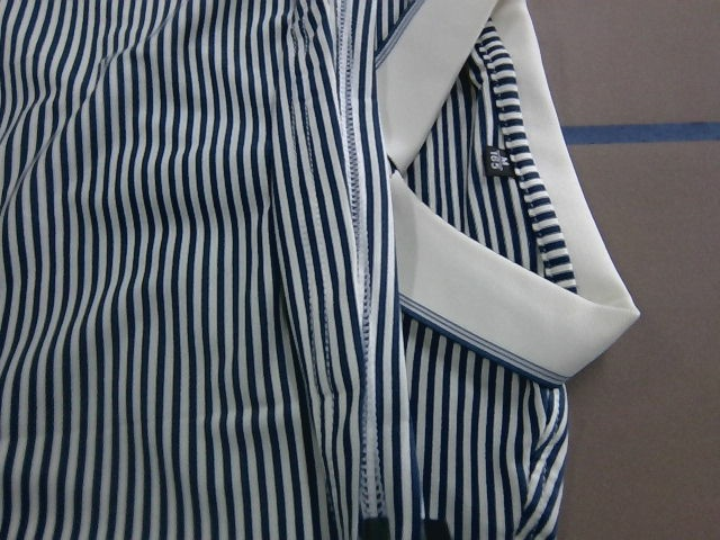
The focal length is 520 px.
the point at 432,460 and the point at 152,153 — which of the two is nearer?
the point at 432,460

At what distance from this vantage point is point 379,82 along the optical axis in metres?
0.236

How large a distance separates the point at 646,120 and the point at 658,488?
164 millimetres

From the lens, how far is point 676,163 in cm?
24.1

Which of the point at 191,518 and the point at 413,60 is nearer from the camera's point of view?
the point at 191,518

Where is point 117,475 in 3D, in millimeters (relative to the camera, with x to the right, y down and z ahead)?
(-93, 79, 198)

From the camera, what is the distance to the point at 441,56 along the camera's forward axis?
242 millimetres

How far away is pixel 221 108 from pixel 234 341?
11.1 centimetres

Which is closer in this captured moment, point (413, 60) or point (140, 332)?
point (140, 332)

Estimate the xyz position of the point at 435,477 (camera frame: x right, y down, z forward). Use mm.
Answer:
(28, 79, 196)

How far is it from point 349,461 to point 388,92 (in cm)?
15.8

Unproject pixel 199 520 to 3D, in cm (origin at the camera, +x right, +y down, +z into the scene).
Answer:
(-6.0, 9.3, 19.2)

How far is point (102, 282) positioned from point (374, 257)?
116 mm

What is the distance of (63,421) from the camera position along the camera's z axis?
0.205 metres

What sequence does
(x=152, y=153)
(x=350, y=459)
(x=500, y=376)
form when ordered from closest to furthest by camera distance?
(x=350, y=459), (x=500, y=376), (x=152, y=153)

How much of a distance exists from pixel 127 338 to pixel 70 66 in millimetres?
142

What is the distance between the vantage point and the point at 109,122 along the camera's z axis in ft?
0.781

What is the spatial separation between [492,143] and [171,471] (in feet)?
0.619

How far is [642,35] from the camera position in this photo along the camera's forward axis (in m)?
0.264

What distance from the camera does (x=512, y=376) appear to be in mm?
205

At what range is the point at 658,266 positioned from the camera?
225mm

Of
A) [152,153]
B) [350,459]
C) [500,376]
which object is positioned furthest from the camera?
[152,153]

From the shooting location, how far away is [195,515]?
193 mm
